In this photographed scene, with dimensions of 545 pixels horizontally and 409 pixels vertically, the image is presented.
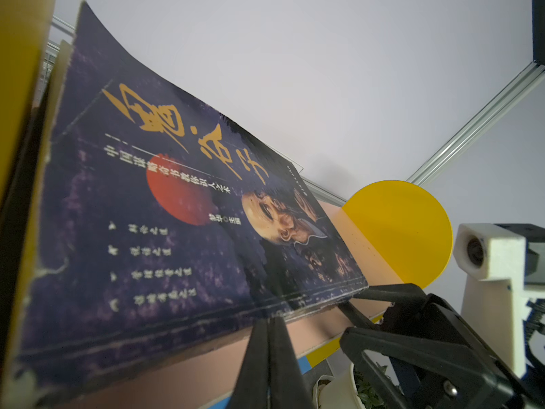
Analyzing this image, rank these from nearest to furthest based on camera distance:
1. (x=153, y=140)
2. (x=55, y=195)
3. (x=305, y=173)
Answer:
(x=55, y=195) → (x=153, y=140) → (x=305, y=173)

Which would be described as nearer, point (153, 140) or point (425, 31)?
point (153, 140)

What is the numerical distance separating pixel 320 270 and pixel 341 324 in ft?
0.258

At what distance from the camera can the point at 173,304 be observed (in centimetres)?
7.8

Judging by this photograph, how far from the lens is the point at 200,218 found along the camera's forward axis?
11.0cm

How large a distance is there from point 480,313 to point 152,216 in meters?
0.225

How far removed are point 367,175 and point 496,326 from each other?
1.734ft

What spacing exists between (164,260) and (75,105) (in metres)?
0.072

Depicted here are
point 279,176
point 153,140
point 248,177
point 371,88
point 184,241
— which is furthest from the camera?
point 371,88

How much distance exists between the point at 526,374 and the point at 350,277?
116mm

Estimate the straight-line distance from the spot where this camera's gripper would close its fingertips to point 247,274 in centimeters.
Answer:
2.6

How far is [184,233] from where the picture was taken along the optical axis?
9.8 centimetres

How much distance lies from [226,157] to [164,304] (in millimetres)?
107

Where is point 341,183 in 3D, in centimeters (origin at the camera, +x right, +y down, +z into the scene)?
(18.9, -5.4, 64.1)

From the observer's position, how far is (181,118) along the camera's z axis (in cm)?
14.7

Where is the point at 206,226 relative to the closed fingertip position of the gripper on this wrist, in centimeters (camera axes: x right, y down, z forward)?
(-2.8, -4.0, 1.5)

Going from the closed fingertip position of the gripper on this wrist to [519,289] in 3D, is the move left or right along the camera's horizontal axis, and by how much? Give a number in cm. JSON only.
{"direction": "right", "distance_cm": 15.3}

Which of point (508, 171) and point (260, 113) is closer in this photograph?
point (260, 113)

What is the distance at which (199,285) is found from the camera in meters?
0.089

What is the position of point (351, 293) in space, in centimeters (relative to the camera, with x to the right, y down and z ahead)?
(6.0, 6.3, 17.8)

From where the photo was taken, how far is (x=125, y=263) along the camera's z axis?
0.073 meters

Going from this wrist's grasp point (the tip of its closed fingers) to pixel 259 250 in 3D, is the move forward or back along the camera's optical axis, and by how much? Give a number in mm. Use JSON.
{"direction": "forward", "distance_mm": 35}

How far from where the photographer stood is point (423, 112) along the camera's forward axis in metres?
0.563

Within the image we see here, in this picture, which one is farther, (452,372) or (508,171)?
(508,171)

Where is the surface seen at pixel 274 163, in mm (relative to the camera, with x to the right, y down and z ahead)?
(1, -37, 222)

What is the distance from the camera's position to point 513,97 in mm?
588

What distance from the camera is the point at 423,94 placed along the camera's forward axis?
0.526m
